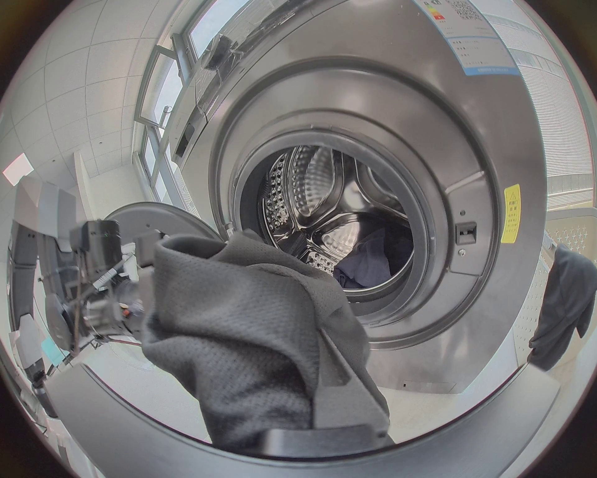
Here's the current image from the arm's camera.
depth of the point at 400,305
184 millimetres.
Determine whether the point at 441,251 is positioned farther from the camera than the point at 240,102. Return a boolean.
False
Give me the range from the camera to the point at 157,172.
2284 millimetres.
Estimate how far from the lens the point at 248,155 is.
205 millimetres.
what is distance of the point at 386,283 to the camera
264 millimetres.
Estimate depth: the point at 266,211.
356 millimetres.
